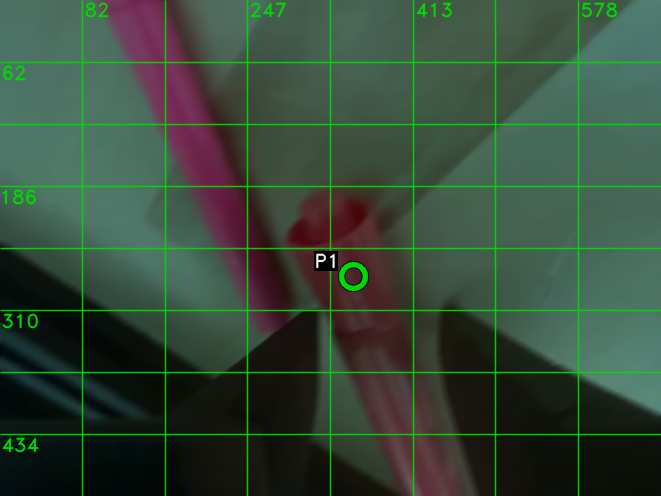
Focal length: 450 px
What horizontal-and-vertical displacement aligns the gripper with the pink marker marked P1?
Left 0.8cm, up 1.9cm
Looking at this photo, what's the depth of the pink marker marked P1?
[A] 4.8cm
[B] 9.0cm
B
